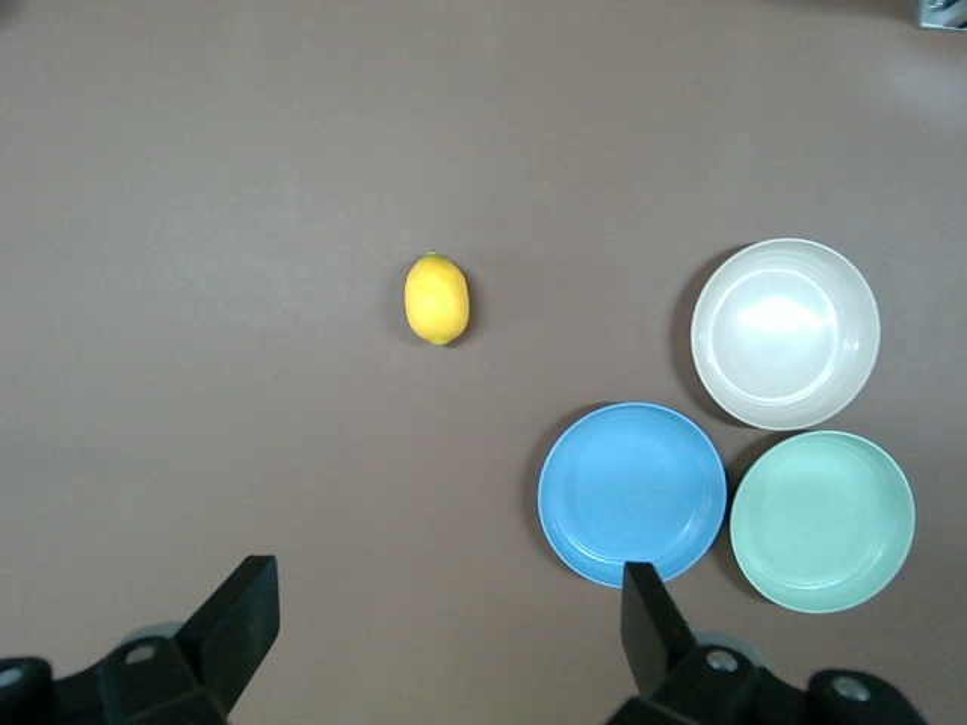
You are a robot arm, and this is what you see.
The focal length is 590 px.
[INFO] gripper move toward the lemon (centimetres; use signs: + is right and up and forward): (-3.6, 9.4, 38.9)
